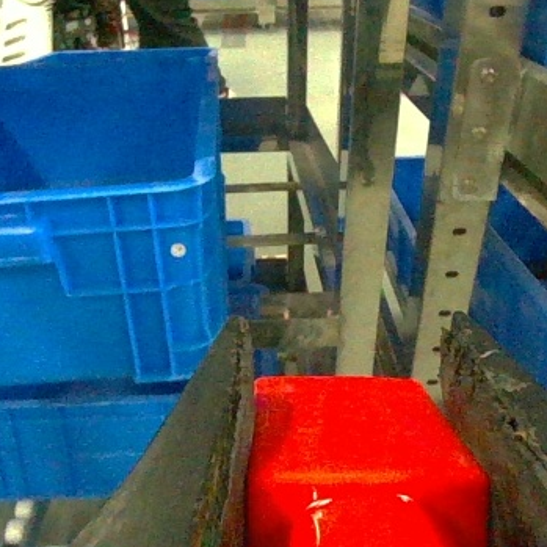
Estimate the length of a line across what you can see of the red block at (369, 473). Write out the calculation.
Actual span ≈ 2.9 cm
Edge pixels: (248, 473), (485, 473)
Span in pixels = 485 − 248 = 237 px
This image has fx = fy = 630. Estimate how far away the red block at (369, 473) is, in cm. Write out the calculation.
Distance = focal length × actual span ÷ span in pixels = 630 × 2.9 ÷ 237 = 7.7 cm
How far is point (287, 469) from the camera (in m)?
0.077
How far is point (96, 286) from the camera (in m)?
0.437
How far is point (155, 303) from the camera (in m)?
0.449
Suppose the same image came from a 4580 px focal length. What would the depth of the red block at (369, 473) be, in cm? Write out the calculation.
Distance = focal length × actual span ÷ span in pixels = 4580 × 2.9 ÷ 237 = 56.0 cm
